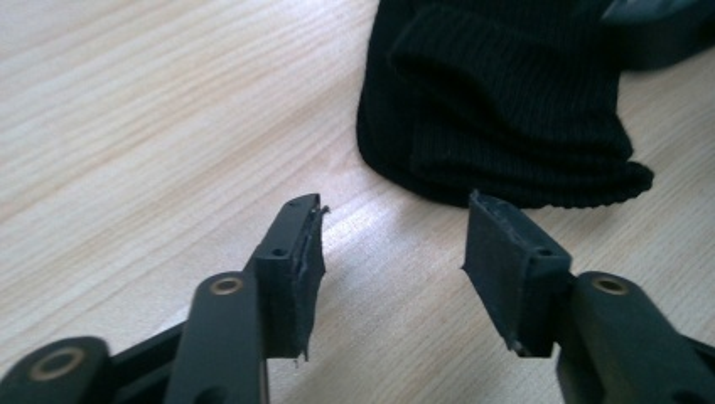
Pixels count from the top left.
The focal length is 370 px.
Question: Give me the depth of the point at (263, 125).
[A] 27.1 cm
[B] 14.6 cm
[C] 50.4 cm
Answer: B

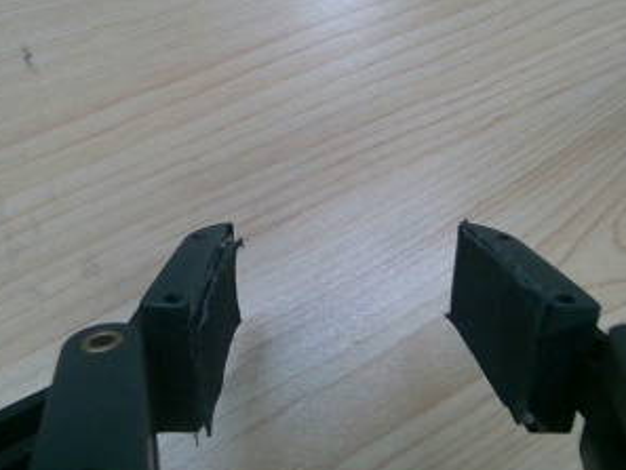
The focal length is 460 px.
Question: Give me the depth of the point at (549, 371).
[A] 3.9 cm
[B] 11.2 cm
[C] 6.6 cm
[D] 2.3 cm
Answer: C

